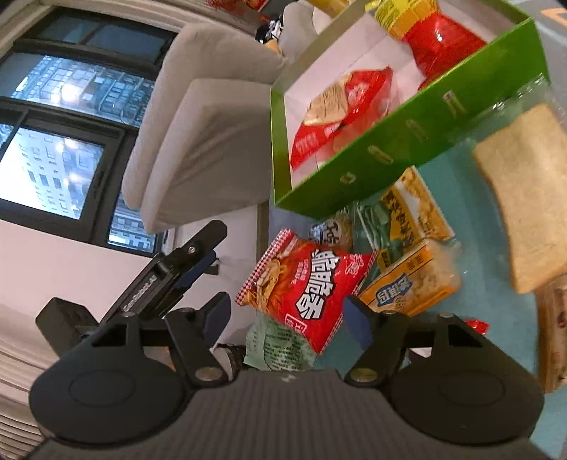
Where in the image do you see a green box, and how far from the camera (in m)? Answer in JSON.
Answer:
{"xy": [408, 142], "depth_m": 0.156}

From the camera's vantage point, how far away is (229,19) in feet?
4.952

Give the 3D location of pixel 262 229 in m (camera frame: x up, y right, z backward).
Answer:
(0.030, -0.109, -1.301)

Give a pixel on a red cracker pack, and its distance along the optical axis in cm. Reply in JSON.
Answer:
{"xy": [340, 110], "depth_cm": 18.9}

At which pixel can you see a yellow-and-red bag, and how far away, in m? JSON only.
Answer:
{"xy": [436, 39], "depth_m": 0.130}

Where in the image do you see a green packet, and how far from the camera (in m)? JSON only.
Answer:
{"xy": [280, 347], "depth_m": 0.212}

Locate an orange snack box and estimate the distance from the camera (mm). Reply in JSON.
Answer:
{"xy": [411, 283], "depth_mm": 147}

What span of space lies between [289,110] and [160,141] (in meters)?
0.288

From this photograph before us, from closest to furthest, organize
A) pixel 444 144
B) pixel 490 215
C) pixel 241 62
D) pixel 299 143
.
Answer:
pixel 490 215
pixel 444 144
pixel 299 143
pixel 241 62

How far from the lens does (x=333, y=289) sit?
0.169 m

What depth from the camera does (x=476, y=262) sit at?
0.134m

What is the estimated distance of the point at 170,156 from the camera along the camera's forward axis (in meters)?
0.414

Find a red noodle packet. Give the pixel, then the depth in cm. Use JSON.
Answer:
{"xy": [308, 283], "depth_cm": 18.0}

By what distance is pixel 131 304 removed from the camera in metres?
0.159

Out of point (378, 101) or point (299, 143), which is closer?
point (378, 101)

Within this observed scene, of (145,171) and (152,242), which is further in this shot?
(152,242)

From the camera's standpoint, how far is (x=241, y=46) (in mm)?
363

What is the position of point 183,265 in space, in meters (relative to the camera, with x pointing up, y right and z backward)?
(-0.022, -0.074, -0.185)

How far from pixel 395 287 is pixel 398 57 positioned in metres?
0.229

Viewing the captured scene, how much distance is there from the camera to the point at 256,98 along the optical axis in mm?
373

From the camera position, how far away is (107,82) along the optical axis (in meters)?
1.086

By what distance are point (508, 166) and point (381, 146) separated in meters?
0.084

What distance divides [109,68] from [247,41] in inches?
54.83
